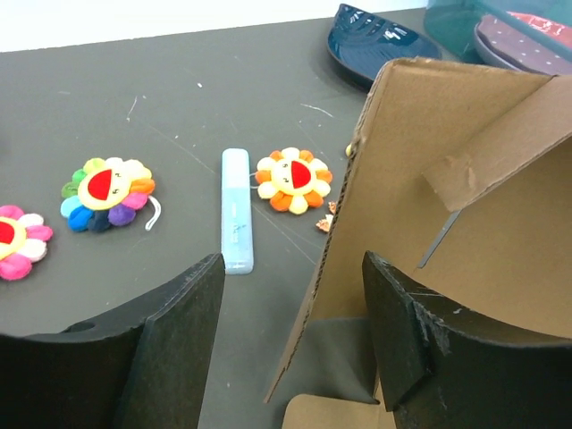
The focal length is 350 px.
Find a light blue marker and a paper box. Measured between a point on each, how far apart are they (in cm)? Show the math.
Light blue marker: pixel (237, 249), depth ≈ 25.7 cm
Paper box: pixel (461, 154), depth ≈ 13.9 cm
Offset across the image ≈ 11.9 cm
Depth offset = 25.7 − 13.9 = 11.8 cm
Distance = √(offset across the image² + depth offset²) = √(11.9² + 11.8²) = 16.8 cm
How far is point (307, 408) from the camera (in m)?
0.209
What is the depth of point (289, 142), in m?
0.355
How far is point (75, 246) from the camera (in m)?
0.255
